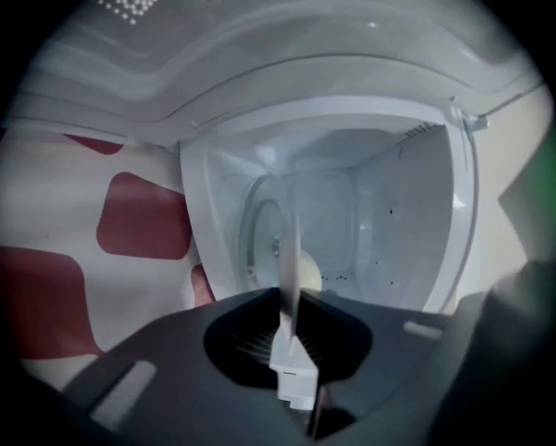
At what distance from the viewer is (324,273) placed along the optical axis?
36.0 cm

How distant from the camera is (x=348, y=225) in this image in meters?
0.321

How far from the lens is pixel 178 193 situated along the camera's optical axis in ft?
0.374

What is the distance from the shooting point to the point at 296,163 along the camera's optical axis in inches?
10.56

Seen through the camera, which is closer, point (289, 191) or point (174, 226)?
point (174, 226)

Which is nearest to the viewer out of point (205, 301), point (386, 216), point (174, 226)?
point (174, 226)

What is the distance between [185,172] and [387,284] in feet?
1.078

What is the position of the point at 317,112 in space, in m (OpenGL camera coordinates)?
(0.023, 0.065, -0.062)

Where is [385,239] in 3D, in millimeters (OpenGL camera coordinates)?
(194, -29, -197)

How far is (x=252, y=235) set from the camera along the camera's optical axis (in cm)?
16.5

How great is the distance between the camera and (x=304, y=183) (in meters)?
0.320

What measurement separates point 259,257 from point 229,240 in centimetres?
6.8

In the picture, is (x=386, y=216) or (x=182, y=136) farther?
(x=386, y=216)

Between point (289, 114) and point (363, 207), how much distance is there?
0.921 ft

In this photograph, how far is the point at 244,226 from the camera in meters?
0.148

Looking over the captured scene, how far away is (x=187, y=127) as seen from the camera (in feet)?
0.222

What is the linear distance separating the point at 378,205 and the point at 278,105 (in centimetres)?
24.4

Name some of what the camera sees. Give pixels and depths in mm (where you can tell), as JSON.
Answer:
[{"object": "turntable", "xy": [263, 233], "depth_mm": 194}, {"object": "white dish", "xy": [293, 252]}]
